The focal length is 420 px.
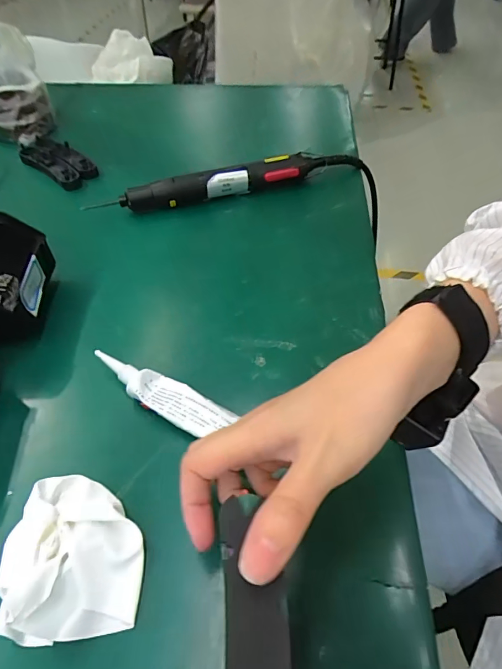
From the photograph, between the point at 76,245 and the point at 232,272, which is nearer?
the point at 232,272

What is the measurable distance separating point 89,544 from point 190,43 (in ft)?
3.755

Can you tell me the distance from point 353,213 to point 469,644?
43.3 centimetres

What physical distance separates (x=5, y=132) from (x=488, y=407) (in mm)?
739

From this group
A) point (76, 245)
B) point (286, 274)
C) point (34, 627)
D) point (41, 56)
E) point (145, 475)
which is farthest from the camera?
point (41, 56)

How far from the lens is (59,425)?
1.070 ft

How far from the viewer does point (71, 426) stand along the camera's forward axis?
32.5 cm

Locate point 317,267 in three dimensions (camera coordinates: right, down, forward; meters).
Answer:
(0.069, -0.070, 0.438)

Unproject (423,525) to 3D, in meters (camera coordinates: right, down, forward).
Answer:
(0.143, 0.158, 0.346)

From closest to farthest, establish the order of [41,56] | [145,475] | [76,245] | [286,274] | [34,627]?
[34,627]
[145,475]
[286,274]
[76,245]
[41,56]

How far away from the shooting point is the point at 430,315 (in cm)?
23.4

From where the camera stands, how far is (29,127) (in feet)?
2.091

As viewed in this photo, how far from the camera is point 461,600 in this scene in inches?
12.97

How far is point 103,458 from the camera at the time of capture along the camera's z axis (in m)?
0.306

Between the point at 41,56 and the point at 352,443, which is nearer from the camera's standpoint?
the point at 352,443

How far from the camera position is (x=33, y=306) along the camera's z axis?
0.374 metres

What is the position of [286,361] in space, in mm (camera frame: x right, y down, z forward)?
(30, 23, 358)

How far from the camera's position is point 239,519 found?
0.603 feet

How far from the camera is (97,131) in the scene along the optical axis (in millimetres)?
640

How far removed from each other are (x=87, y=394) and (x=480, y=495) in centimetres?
31.2

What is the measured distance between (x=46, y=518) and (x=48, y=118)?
63.9cm

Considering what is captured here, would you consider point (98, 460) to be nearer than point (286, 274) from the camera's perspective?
Yes

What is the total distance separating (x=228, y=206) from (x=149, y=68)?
63.2 cm
